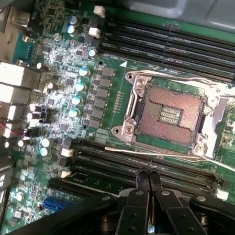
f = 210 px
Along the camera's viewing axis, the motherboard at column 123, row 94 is 20 cm out.
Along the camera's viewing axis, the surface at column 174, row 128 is 20 cm out.
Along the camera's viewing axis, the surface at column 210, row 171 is 19 cm out.
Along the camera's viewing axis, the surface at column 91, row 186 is 19 cm out.
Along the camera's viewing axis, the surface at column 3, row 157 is 22 cm out.
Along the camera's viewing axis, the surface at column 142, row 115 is 20 cm out.
